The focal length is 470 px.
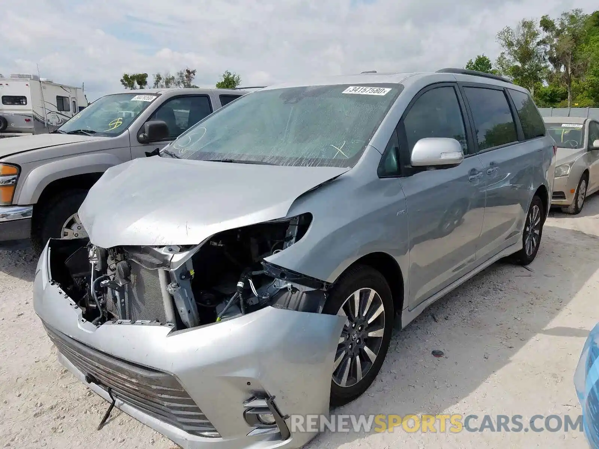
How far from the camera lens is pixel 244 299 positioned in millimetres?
2184

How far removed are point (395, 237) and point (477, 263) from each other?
59.9 inches

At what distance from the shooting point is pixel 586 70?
1601 inches

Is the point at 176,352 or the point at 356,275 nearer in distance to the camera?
the point at 176,352

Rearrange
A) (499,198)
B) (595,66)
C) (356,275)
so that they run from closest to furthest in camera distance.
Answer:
1. (356,275)
2. (499,198)
3. (595,66)

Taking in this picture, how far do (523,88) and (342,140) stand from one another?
3286 millimetres

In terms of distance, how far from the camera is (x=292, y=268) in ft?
6.89

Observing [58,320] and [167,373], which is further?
[58,320]

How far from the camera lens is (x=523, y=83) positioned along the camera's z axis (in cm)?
3753

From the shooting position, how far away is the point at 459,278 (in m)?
3.63

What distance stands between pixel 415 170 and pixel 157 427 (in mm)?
2041

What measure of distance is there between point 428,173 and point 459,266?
0.88 metres

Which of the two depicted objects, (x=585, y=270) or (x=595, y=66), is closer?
(x=585, y=270)

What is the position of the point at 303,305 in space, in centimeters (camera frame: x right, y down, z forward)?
(2, 37, 215)

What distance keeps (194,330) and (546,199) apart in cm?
444

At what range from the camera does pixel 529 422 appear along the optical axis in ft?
8.45

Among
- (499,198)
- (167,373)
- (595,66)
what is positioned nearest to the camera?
(167,373)

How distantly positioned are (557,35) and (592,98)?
27.2 ft

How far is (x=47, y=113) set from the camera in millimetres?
17172

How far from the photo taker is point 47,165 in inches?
178

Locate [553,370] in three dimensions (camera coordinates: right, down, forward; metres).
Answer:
(1.67, 0.96, 3.06)

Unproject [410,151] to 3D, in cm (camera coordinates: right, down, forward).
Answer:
(69, -46, 292)

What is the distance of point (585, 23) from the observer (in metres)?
42.6
